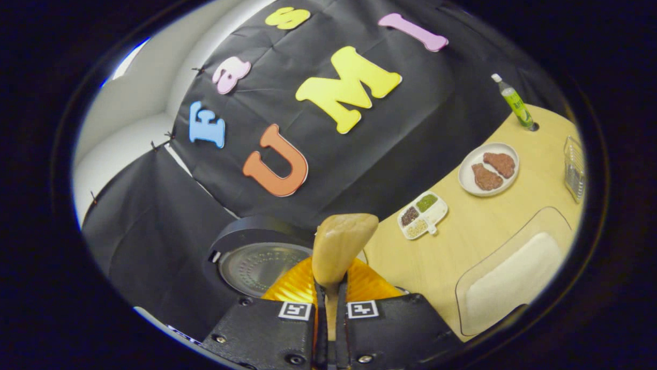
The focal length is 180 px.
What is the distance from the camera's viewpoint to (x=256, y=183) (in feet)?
2.654

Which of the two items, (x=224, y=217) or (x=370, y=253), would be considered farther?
(x=224, y=217)

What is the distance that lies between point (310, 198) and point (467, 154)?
74.2 centimetres

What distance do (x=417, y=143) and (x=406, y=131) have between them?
0.224 ft

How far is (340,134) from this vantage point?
65.0 cm

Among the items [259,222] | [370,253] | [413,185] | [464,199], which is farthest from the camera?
[413,185]

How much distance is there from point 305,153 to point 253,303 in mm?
687

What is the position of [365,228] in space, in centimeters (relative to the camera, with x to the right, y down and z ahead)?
(2.0, 2.6, 8.8)

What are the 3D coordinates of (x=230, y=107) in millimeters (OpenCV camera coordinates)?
(-494, -445, 679)

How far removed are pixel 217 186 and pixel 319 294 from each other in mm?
999

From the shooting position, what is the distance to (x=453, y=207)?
0.413 metres

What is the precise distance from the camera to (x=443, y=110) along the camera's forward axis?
1.618 feet

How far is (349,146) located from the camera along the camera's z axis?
660mm

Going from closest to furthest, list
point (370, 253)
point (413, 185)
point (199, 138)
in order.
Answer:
point (370, 253), point (413, 185), point (199, 138)

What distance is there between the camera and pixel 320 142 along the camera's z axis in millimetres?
679

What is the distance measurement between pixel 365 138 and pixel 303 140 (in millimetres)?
256

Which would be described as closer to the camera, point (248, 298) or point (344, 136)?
point (248, 298)

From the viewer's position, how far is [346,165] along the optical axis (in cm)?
68.9

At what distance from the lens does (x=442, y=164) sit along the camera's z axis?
59.1cm

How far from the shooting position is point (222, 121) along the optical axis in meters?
0.714

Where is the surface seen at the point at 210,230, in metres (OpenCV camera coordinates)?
(-0.590, 0.257, 0.687)

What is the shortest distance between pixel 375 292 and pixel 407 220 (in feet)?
1.706

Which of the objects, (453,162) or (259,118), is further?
(259,118)
